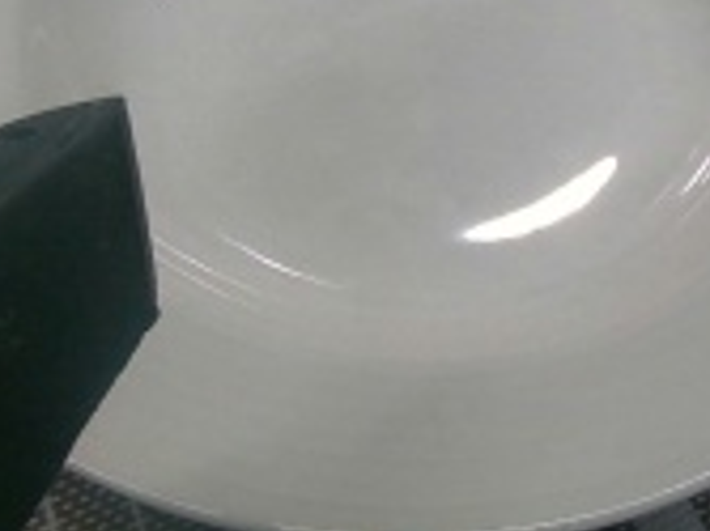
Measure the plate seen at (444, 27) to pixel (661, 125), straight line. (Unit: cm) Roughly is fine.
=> About 5 centimeters
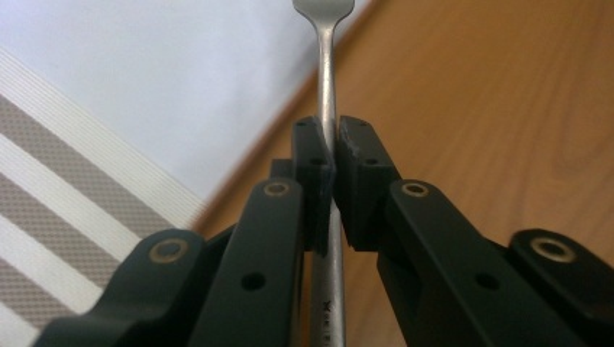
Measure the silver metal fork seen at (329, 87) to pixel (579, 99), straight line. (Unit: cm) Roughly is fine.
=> About 15 centimeters
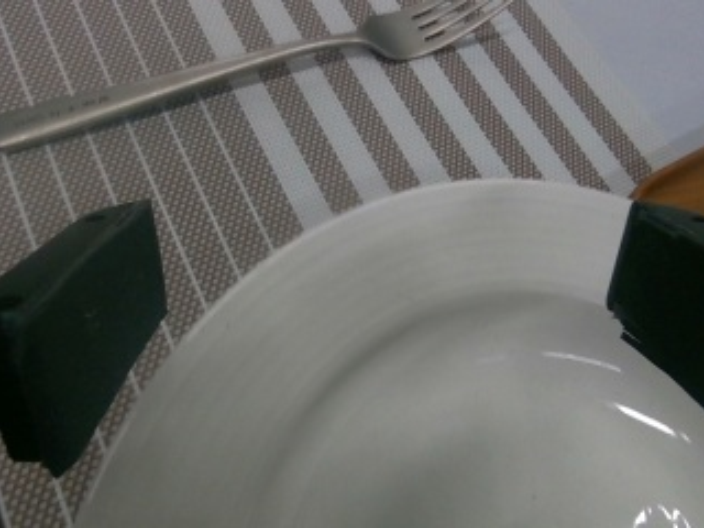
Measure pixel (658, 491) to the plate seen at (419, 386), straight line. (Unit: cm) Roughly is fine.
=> About 8 centimeters
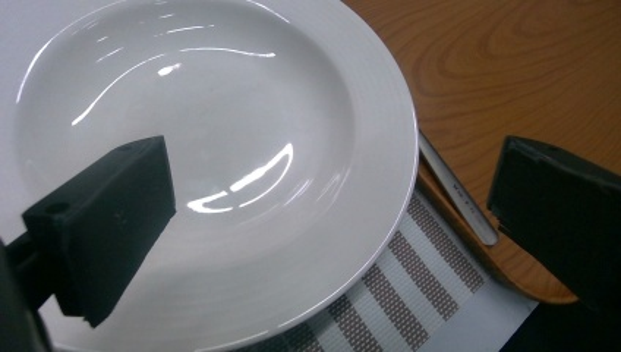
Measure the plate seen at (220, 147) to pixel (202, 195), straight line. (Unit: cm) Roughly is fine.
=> About 3 centimeters
